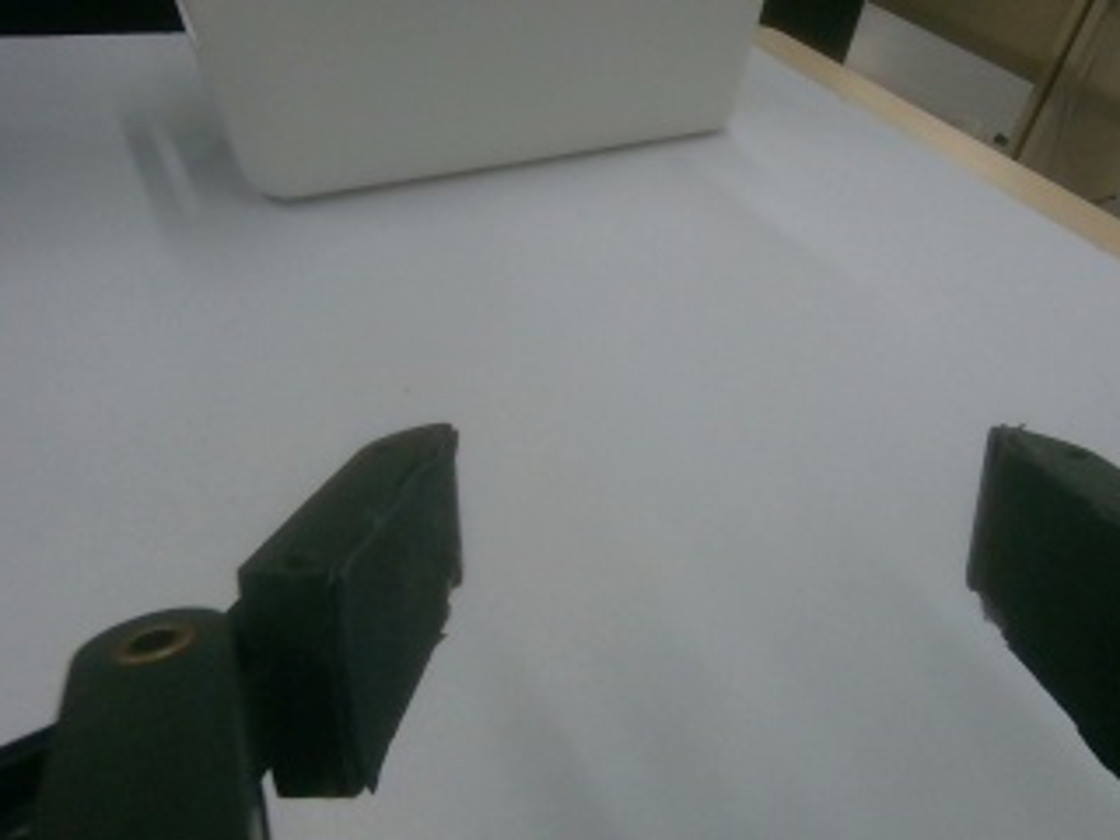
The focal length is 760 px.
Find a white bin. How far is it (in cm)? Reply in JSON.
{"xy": [446, 82], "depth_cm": 33.4}
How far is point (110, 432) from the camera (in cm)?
23.6
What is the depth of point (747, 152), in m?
0.432
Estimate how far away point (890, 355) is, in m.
0.312
